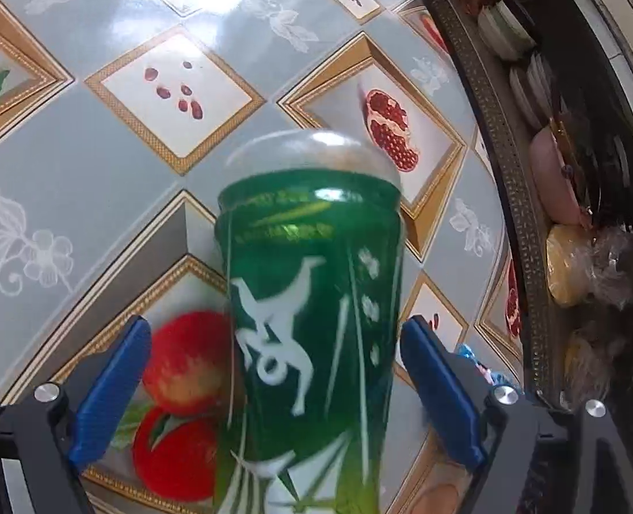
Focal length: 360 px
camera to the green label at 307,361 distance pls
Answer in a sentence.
The z-distance from the camera to the green label at 307,361 is 9.3 centimeters.
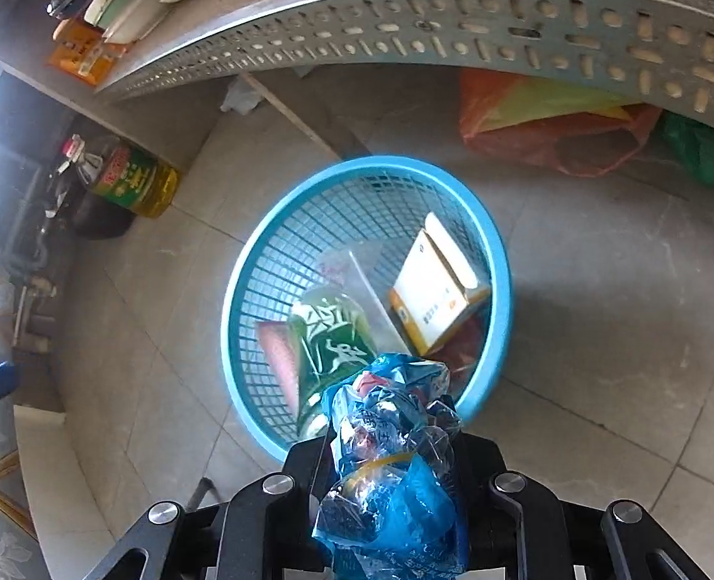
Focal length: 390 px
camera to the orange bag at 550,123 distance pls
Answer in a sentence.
The z-distance from the camera to the orange bag at 550,123 is 35.3 centimeters.
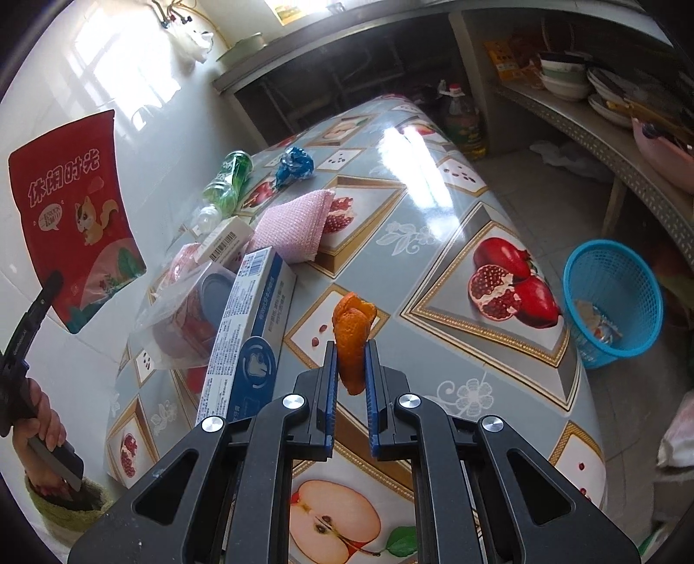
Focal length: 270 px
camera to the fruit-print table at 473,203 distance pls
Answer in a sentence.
The z-distance from the camera to the fruit-print table at 473,203 is 21.8 centimeters.
